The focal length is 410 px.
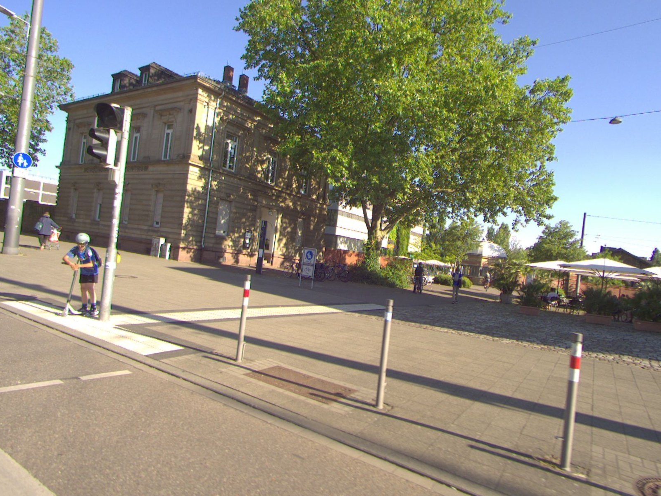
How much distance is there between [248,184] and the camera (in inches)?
1044

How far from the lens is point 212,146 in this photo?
24.4 metres

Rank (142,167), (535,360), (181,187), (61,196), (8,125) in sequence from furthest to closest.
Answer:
1. (8,125)
2. (61,196)
3. (142,167)
4. (181,187)
5. (535,360)

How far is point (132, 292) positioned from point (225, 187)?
15.0 meters

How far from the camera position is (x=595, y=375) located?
6549 millimetres

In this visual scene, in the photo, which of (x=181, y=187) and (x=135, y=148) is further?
(x=135, y=148)

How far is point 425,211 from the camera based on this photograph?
34481 mm

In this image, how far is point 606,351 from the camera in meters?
8.93

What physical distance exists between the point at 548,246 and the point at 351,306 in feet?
119

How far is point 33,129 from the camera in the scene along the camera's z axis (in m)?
32.7

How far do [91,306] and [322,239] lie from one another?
1032 inches

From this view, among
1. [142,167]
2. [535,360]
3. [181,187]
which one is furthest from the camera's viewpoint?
[142,167]

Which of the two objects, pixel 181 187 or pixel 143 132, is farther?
pixel 143 132

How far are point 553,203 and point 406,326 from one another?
70.7ft

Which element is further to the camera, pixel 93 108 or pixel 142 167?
pixel 142 167

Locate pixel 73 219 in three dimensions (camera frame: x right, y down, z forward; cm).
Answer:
(-1839, -197, 3056)

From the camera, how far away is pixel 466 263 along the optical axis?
4782 cm

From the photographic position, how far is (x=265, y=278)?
1973 centimetres

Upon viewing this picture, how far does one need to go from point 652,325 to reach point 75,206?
3569 cm

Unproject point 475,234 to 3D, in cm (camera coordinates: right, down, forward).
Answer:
(1384, -125, 3820)

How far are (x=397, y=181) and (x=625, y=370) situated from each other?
536 inches

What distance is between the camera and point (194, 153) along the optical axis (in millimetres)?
23357

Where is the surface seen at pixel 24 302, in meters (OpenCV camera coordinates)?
(-5.72, 0.99, 7.98)
